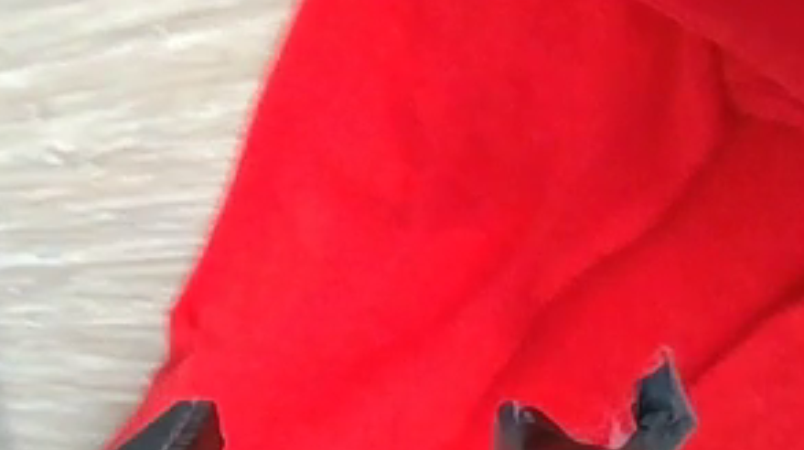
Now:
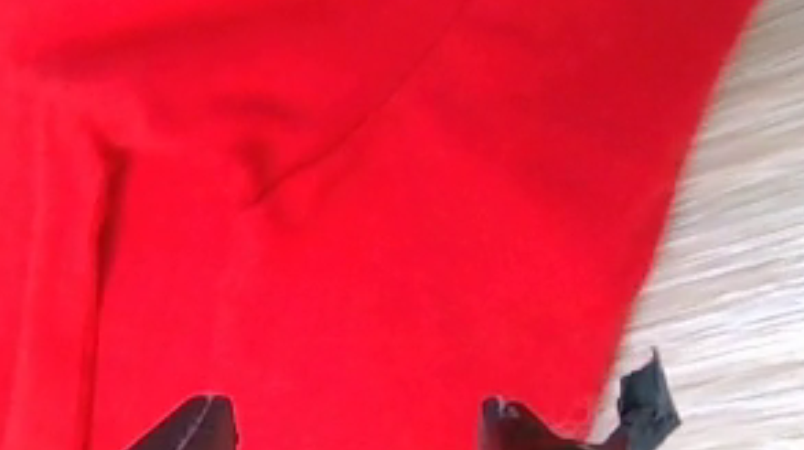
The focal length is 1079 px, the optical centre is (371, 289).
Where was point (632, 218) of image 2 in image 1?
out of view
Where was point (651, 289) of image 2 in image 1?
out of view
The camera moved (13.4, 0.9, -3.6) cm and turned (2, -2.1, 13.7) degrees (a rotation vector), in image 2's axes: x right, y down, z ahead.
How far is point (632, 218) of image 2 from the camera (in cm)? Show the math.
Match in image 1: out of view, so can't triangulate
Depth by eye ≈ 22.4 cm
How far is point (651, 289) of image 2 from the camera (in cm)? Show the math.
Match in image 1: out of view, so can't triangulate
Depth by eye ≈ 23.0 cm
